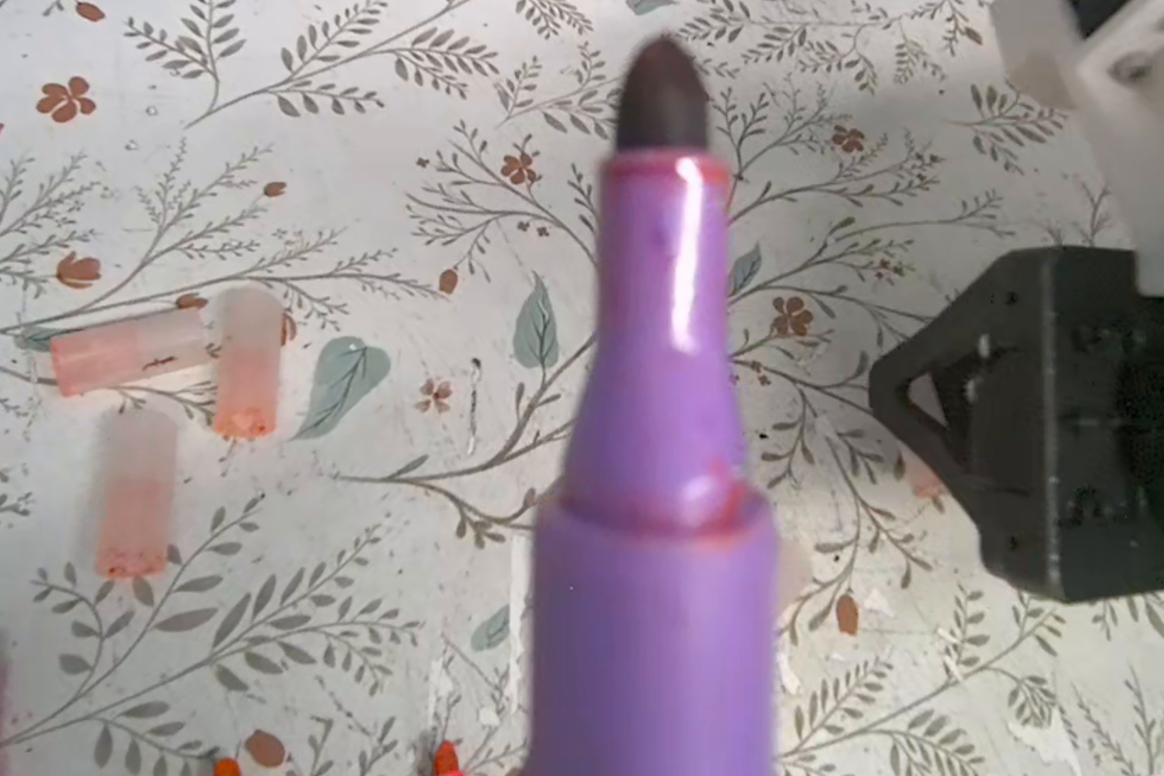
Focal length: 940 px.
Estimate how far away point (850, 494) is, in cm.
29.5
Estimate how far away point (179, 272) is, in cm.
27.4
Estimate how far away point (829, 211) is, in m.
0.357
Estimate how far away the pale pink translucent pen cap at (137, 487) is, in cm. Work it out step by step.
Actual size ≈ 4.1 cm
Endpoints: (131, 578), (144, 403)
Apparent size = sqrt((144 - 131)^2 + (578 - 403)^2) = 175 px
Depth = focal length * actual size / apparent size = 940 * 4.1 / 175 = 22.0 cm
